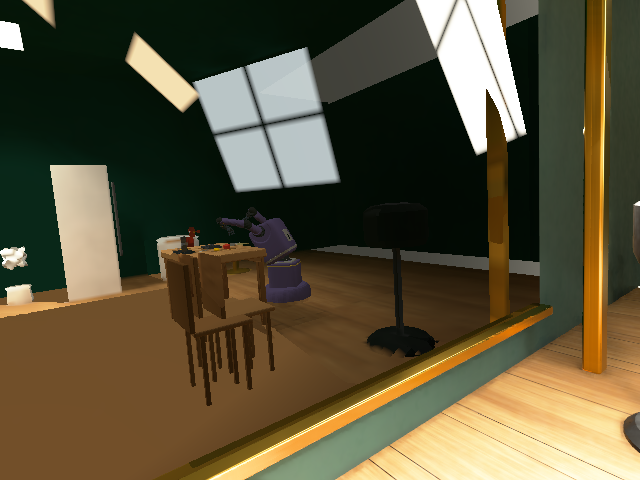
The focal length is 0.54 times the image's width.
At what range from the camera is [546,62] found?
7.930ft

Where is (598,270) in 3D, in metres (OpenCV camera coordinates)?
(1.606, 0.176, 2.081)

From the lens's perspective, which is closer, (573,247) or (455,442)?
(455,442)

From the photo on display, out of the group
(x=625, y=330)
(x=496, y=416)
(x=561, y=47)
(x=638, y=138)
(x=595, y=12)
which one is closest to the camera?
(x=496, y=416)

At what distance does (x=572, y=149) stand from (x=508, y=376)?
5.829ft

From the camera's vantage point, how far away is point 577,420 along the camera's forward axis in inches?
68.74

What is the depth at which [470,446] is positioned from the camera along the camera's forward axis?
161.6cm

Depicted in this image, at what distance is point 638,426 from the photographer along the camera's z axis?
5.198 feet

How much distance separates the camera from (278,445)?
1.17 metres

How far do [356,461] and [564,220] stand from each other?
2.31 meters

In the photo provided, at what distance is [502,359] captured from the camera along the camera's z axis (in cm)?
224.1

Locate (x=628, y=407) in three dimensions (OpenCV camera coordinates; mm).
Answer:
(1556, 845, 1820)

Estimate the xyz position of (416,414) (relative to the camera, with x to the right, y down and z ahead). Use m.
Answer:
(0.472, 0.854, 1.766)

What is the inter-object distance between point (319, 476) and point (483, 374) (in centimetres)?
119.2

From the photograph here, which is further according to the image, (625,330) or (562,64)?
(625,330)

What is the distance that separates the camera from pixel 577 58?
8.897 ft

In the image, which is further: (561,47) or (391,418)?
(561,47)

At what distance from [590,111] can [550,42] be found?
2.427 ft

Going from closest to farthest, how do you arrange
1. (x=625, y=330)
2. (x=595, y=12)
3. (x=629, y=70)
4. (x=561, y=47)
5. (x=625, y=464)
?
(x=625, y=464)
(x=595, y=12)
(x=561, y=47)
(x=625, y=330)
(x=629, y=70)

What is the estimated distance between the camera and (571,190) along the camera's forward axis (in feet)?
9.03

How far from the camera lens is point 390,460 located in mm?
1563

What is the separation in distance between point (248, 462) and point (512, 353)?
6.200 ft

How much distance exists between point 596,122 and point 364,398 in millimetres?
1962
